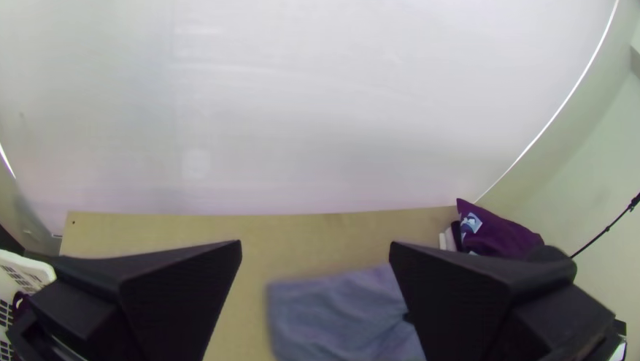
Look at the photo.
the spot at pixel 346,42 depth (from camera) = 38.0 cm.
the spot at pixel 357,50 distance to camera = 39.8 cm.
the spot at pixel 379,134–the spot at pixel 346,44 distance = 24.6 cm.
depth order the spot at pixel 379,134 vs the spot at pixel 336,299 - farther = The spot at pixel 379,134.
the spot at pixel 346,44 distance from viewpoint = 38.5 cm.
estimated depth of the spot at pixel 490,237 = 47.4 cm.
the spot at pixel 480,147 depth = 73.7 cm.
